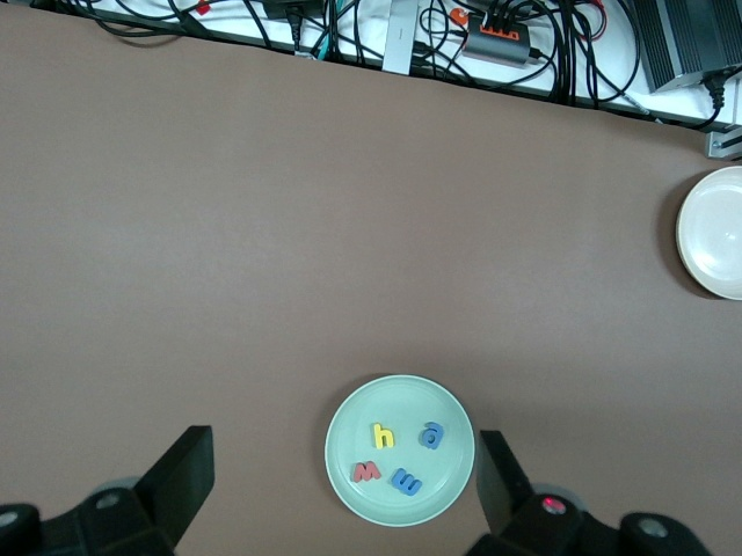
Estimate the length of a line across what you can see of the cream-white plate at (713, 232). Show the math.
Actual size ≈ 17.1 cm
Edge pixels: (708, 175), (708, 290)
Apparent size = 290 − 175 = 115 px
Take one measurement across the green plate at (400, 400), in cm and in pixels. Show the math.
Actual size ≈ 19.7 cm
Edge pixels: (399, 375), (399, 526)
Apparent size = 526 − 375 = 151 px
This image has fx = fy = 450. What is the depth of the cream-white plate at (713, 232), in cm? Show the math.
Distance = focal length × actual size / apparent size = 450 × 17.1 / 115 = 66.9 cm
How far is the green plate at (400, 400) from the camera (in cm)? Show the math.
Distance = focal length × actual size / apparent size = 450 × 19.7 / 151 = 58.7 cm
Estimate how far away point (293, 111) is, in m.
0.624
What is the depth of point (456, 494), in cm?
59.3
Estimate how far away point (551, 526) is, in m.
0.098
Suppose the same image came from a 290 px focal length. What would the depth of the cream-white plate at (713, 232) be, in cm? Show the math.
Distance = focal length × actual size / apparent size = 290 × 17.1 / 115 = 43.1 cm
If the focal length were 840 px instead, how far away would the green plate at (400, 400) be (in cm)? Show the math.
Distance = focal length × actual size / apparent size = 840 × 19.7 / 151 = 109.6 cm
